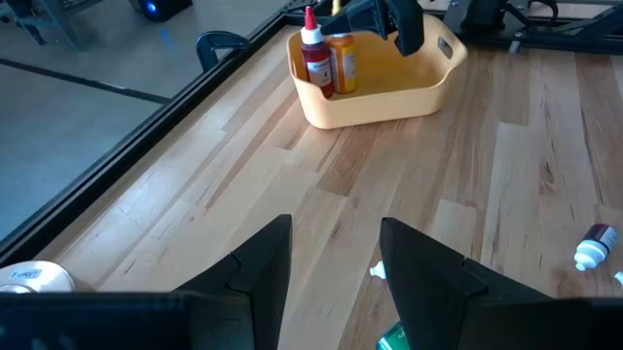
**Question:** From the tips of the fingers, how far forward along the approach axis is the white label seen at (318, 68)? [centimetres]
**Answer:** around 33.2 centimetres

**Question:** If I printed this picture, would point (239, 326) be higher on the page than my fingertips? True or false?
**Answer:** false

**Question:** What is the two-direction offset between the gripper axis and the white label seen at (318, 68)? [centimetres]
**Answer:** left: 0.5 centimetres / up: 4.9 centimetres

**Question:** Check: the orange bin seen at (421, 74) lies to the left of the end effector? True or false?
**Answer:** false

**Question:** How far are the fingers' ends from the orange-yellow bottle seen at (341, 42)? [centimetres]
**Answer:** around 34.7 centimetres

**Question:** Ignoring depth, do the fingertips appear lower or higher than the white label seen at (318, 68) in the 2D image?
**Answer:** lower

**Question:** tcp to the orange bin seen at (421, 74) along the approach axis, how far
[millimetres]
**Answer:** around 387 millimetres

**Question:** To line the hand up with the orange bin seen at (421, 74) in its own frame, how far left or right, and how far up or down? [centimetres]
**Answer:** right: 14.5 centimetres / up: 4.1 centimetres

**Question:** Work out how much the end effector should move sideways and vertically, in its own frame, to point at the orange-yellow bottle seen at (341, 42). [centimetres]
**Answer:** right: 2.4 centimetres / up: 8.1 centimetres

